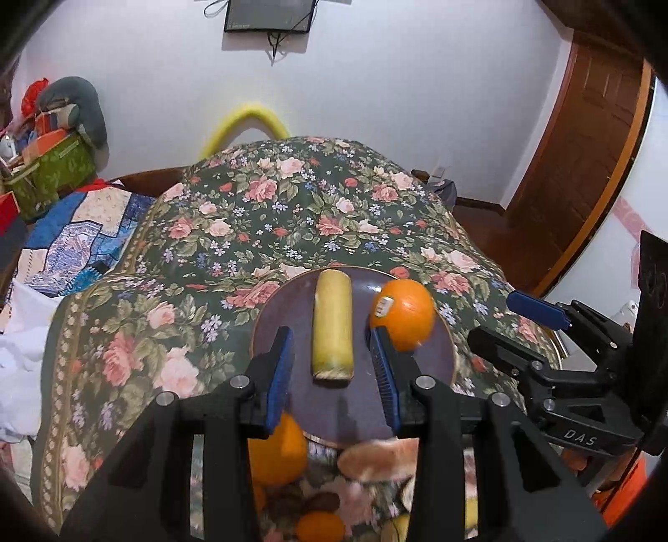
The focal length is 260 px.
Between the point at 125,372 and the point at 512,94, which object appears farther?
the point at 512,94

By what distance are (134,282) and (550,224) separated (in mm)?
2263

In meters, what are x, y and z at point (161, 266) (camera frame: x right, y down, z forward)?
(-0.262, -0.003, 0.327)

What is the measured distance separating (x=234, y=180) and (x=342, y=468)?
504 millimetres

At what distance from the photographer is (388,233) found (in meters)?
0.436

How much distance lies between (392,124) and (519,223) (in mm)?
1399

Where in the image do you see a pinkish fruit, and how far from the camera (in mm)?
[380, 459], 145 mm

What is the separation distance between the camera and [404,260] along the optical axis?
0.369 m

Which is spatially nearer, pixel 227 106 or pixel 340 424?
pixel 340 424

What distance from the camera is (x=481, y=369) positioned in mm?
237

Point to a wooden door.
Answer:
(585, 167)

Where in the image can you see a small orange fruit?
(320, 528)

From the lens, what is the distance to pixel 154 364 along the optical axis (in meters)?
0.176

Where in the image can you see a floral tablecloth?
(292, 217)

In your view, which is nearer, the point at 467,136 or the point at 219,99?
the point at 219,99

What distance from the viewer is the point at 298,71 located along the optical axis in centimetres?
98.7

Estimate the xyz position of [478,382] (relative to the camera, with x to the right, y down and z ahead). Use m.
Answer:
(0.153, 0.122, 0.223)

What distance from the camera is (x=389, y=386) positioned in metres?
0.081

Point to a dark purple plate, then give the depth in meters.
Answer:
(355, 411), 0.196 meters

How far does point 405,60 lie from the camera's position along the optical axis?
39.78 inches

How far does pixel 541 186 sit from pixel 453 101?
1021 mm

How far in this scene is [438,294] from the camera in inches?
11.96
